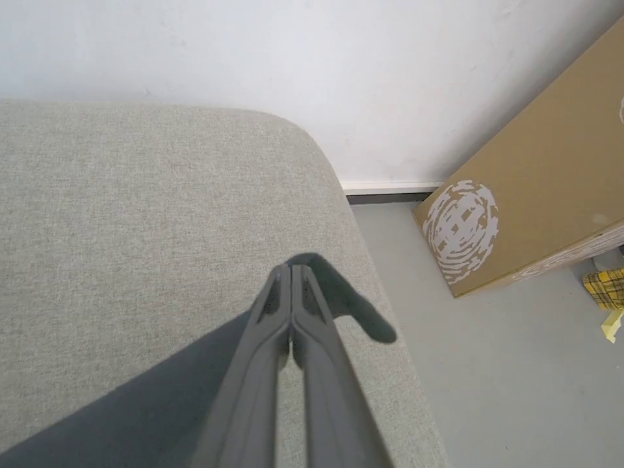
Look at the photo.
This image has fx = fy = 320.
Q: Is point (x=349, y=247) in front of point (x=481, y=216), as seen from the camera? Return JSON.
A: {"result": true}
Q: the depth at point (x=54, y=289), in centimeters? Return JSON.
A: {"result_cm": 18.7}
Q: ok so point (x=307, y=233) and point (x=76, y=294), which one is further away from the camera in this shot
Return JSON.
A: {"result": "point (x=307, y=233)"}
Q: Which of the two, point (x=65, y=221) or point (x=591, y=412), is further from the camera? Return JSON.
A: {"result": "point (x=591, y=412)"}
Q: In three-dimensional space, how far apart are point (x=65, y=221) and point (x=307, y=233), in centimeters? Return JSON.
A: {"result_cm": 18.7}
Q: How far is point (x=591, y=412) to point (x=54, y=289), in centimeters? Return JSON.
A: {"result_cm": 102.1}
